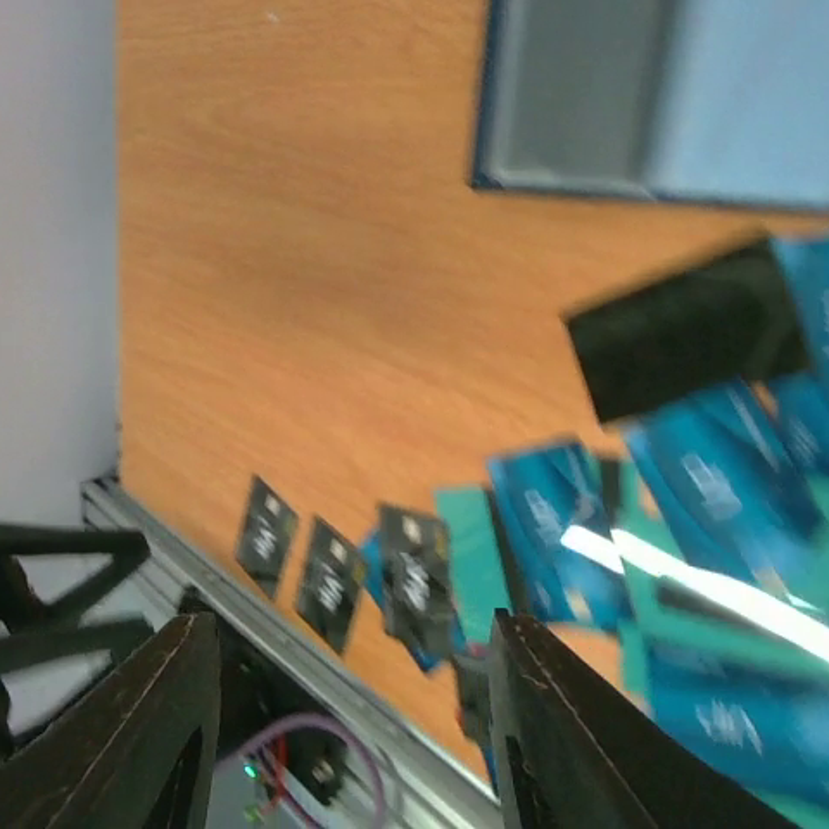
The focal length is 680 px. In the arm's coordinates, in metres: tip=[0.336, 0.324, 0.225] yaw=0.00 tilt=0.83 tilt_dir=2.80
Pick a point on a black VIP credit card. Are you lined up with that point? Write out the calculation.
Black VIP credit card: pixel (332, 579)
Spot straight below the gripper: (788, 420)
Offset right in the image: about -0.249 m
Offset up in the image: about -0.147 m
Image right, in the arm's axes = (cos(yaw), sin(yaw)) = (cos(0.00), sin(0.00)) = (1.000, 0.000)
Image up, in the arm's axes = (-sin(yaw), cos(yaw)) = (0.000, 1.000)
Move = offset right * image right + offset up * image up = -0.249 * (1.000, 0.000) + (-0.147) * (0.000, 1.000) = (-0.249, -0.147) m
Target = tip + move = (0.336, 0.324) + (-0.249, -0.147) = (0.087, 0.177) m
Distance to move = sqrt((-0.249)^2 + (-0.147)^2) = 0.289 m
Lined up (within 0.02 m)? 0.289 >= 0.02, so no
